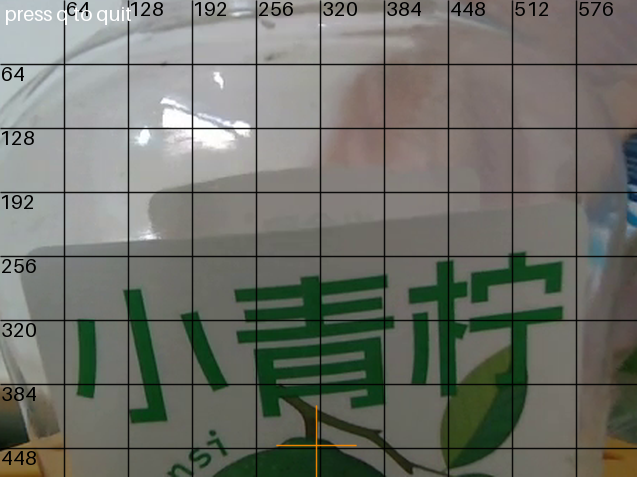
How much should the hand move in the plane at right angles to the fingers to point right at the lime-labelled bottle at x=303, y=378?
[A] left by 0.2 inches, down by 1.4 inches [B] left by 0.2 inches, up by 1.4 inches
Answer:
B
